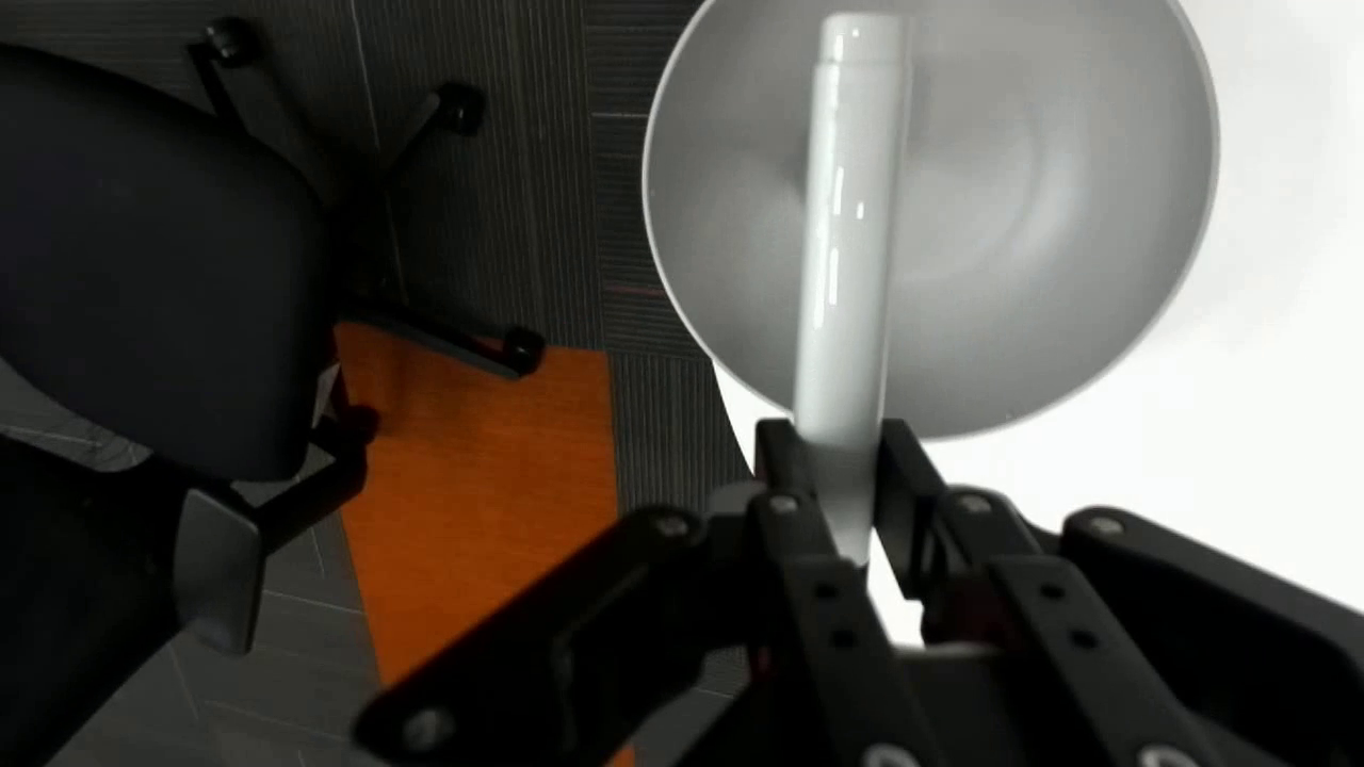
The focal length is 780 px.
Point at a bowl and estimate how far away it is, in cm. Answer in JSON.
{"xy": [1023, 342], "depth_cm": 27.7}
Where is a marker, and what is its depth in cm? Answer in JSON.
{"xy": [847, 234], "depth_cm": 14.7}
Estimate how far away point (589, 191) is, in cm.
110.4
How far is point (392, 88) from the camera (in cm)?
113.7
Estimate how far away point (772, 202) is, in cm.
31.1
